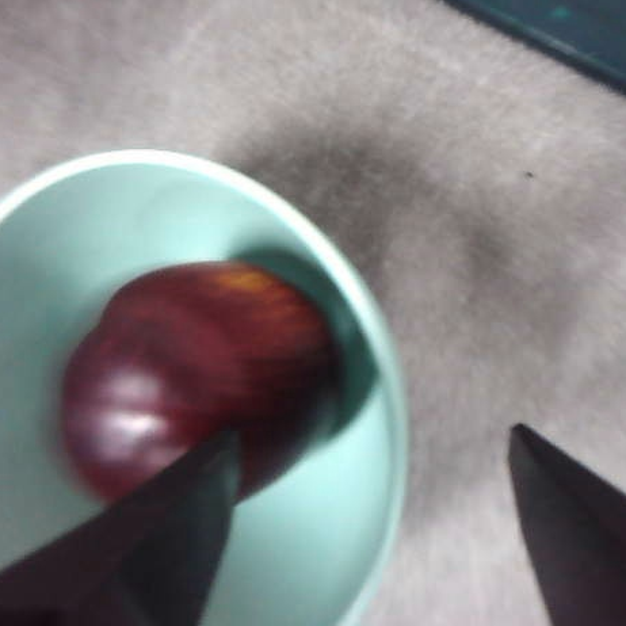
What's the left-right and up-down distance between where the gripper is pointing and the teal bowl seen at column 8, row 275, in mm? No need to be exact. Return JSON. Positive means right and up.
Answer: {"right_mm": -83, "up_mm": 27}
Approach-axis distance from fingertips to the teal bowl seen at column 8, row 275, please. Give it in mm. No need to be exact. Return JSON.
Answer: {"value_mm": 28}
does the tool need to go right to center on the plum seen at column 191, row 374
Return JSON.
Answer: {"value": false}
